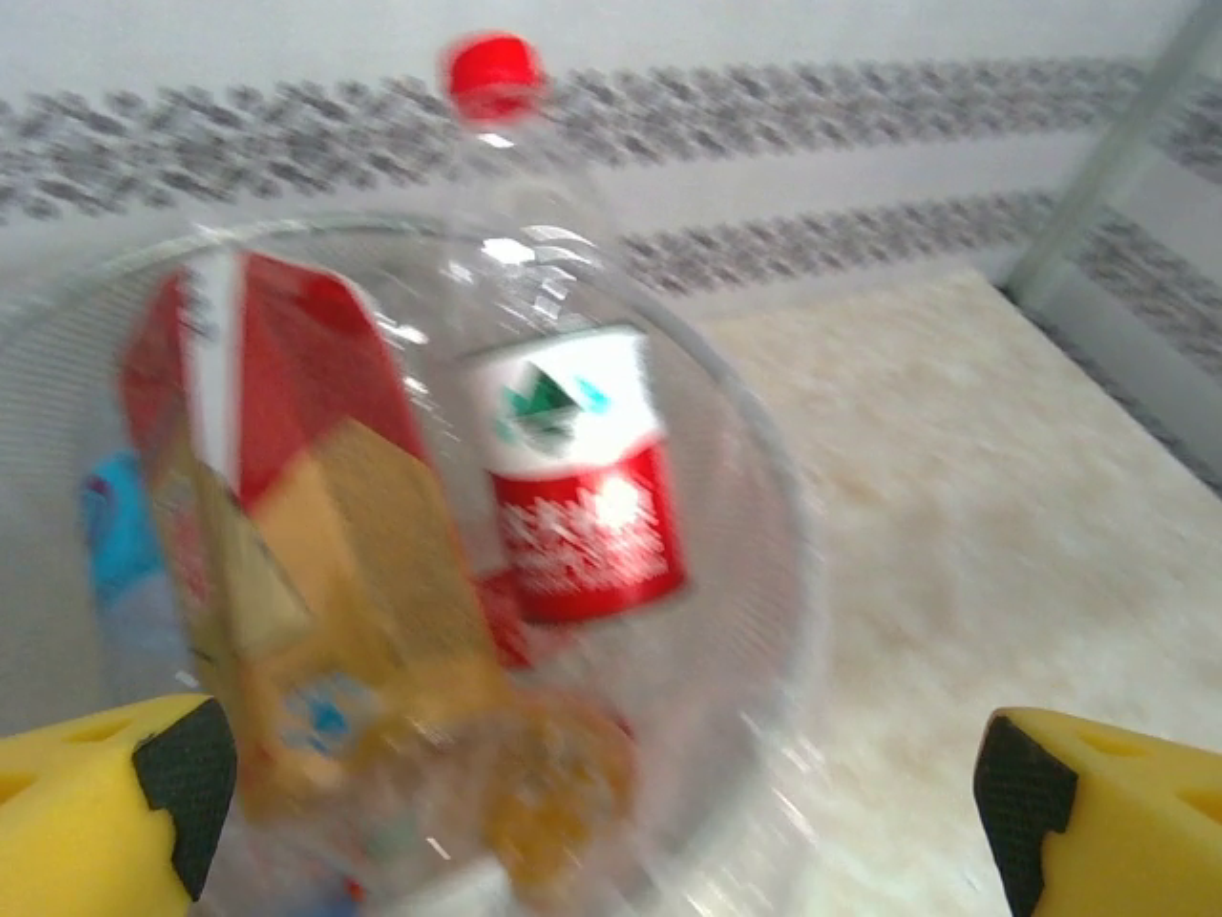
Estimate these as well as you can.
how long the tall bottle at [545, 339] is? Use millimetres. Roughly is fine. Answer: 187
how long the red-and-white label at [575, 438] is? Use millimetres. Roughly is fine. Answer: 87
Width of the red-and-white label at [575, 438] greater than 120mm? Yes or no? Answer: no
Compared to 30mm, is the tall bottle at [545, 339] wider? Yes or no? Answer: yes
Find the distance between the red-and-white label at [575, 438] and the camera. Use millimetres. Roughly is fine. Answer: 231
